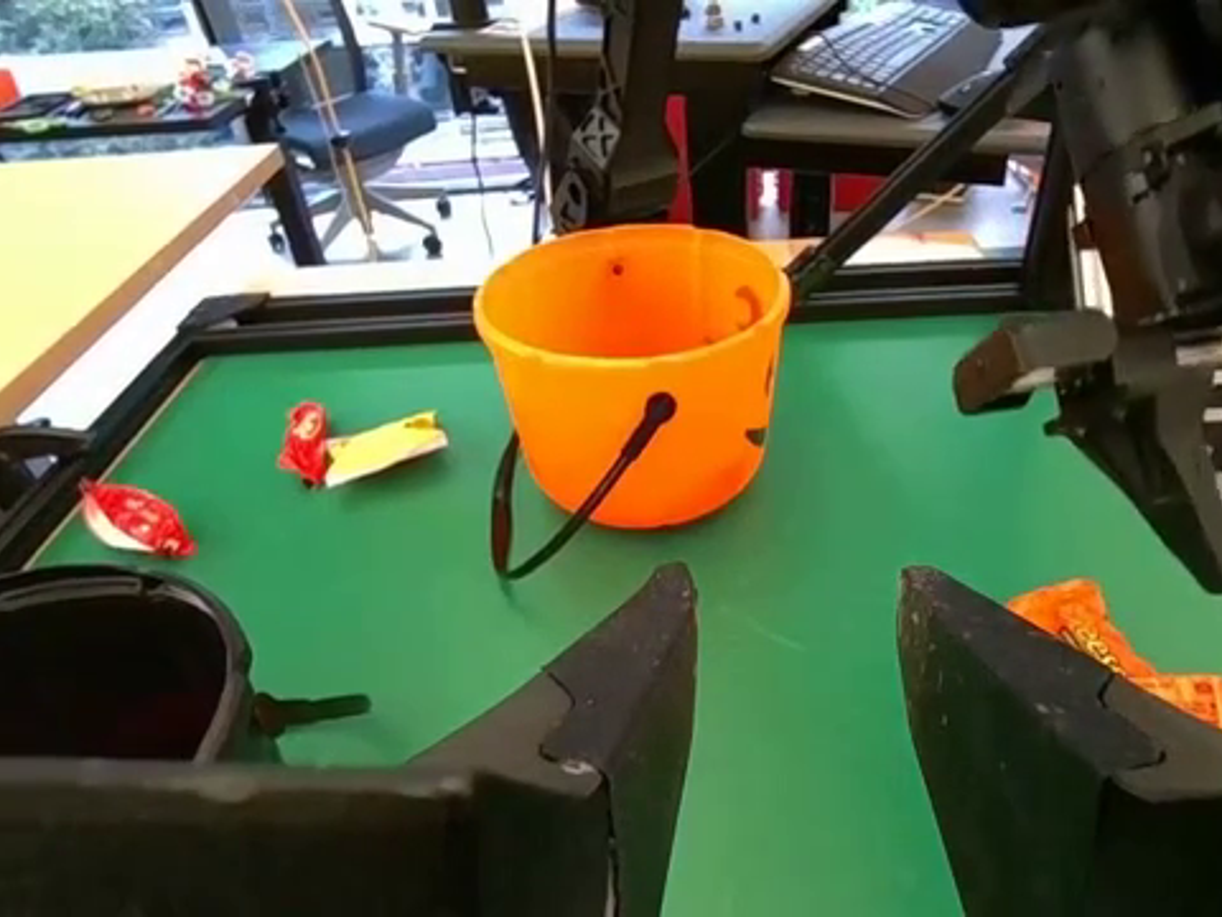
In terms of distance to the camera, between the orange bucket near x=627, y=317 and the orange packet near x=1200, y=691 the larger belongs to the orange bucket.
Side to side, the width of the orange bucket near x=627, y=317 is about 15.4 cm.
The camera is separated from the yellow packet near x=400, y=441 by 55.1 cm.
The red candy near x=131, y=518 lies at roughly 50.5 cm from the camera.
